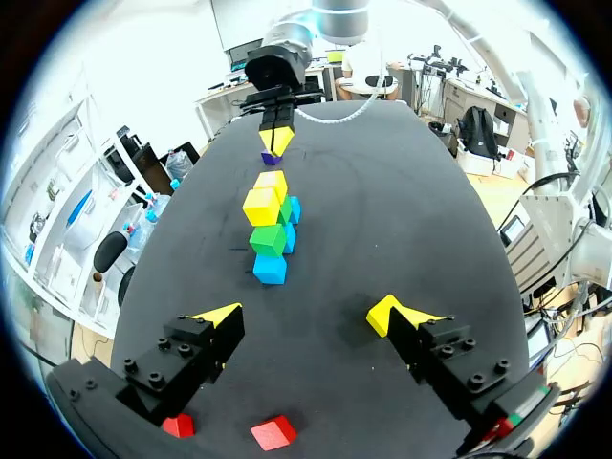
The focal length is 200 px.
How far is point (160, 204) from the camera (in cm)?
107.4
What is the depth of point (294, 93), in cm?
24.5
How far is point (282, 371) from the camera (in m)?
0.179
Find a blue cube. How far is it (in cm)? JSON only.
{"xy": [271, 268], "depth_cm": 22.4}
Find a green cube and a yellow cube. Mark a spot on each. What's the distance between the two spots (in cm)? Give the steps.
Green cube: at (269, 239), depth ≈ 21.3 cm
Yellow cube: at (262, 206), depth ≈ 20.3 cm
Gap in the image plane ≈ 3.5 cm
Depth gap = 21.3 − 20.3 = 1.0 cm
Straight-line distance = √(gap in the image plane² + depth gap²) = √(3.5² + 1.0²) = 3.6 cm
